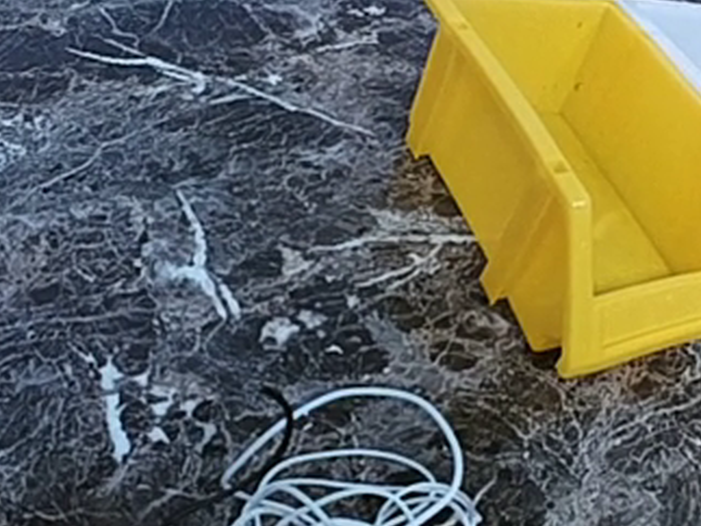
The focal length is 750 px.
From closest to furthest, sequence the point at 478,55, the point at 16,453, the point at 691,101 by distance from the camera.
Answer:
the point at 16,453, the point at 478,55, the point at 691,101

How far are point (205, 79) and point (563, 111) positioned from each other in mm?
202

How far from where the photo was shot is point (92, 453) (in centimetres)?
23.6

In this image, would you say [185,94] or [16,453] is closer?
[16,453]

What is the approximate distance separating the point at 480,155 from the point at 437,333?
0.079 m

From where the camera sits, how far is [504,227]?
309 mm

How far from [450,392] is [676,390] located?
0.354 ft

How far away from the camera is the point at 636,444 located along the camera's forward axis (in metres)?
0.284

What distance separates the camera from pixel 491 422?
0.279 m

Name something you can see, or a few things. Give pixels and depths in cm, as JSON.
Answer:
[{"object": "table", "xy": [44, 174], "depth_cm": 31.0}]

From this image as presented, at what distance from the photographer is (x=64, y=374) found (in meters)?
0.252

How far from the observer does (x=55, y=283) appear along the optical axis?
0.905ft

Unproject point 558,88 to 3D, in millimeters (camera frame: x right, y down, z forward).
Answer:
(117, -96, 397)

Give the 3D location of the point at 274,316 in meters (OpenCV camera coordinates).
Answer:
(-0.029, 0.021, 0.289)

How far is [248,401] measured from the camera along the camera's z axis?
26.3 cm

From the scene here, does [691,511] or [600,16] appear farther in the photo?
[600,16]

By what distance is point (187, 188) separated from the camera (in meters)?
0.324
